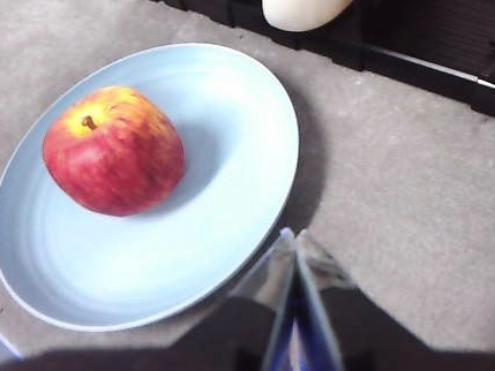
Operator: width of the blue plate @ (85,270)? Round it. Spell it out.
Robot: nineteen centimetres
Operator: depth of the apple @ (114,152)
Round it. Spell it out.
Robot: twenty-eight centimetres
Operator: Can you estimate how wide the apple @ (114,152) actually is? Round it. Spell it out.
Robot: seven centimetres
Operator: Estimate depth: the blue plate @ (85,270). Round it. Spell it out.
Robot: thirty-one centimetres
